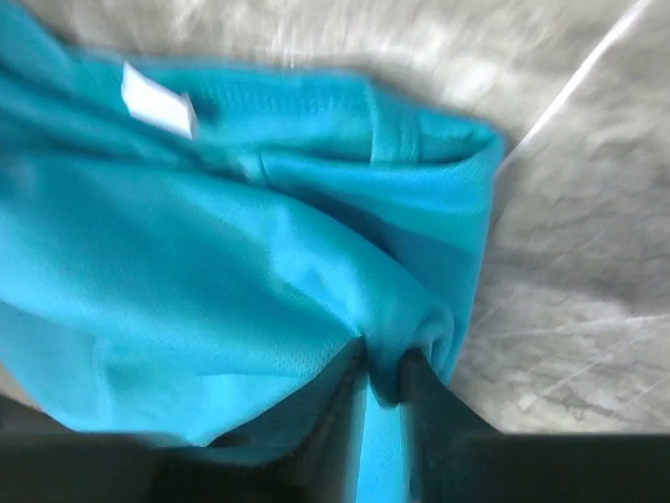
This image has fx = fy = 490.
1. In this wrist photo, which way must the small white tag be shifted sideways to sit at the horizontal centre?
right
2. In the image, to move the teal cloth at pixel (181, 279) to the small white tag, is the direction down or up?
up
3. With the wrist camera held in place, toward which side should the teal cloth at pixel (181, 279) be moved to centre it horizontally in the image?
right
